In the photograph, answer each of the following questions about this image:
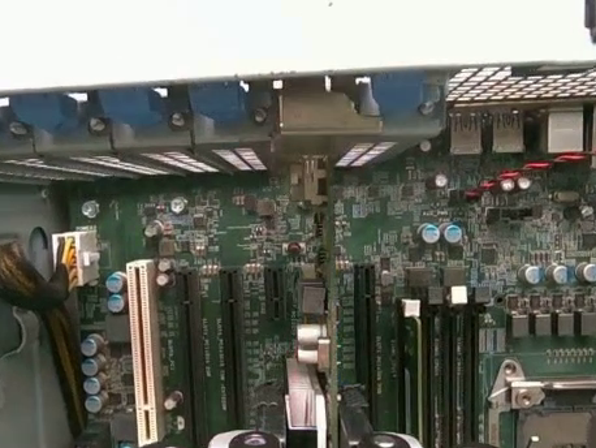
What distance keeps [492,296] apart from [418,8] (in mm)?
181

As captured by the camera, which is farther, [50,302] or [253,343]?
[253,343]

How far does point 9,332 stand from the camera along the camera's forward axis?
0.636 feet

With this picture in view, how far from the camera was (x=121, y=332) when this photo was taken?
23.3cm

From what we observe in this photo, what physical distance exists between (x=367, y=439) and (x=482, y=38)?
0.08m

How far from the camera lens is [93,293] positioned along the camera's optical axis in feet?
0.78

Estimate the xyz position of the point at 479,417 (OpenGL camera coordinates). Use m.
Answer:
(0.086, -0.091, -0.239)

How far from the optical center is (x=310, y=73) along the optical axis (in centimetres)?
8.8

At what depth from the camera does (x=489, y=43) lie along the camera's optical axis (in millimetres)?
87

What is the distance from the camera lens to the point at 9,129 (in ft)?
0.41

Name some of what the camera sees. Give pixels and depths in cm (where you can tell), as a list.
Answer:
- CPU socket [569, 435]: 23.8 cm
- gpu [306, 390]
- green motherboard [241, 232]: 23.7 cm

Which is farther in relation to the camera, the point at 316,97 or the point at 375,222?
the point at 375,222

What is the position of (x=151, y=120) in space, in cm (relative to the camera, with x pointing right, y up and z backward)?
(-3.5, 2.5, -12.2)

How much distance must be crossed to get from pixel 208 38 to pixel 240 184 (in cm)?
15.2

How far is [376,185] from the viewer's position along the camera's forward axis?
237mm

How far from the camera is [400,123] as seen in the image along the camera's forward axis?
5.04 inches

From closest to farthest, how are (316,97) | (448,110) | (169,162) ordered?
1. (316,97)
2. (169,162)
3. (448,110)

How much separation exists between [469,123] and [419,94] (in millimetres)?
111
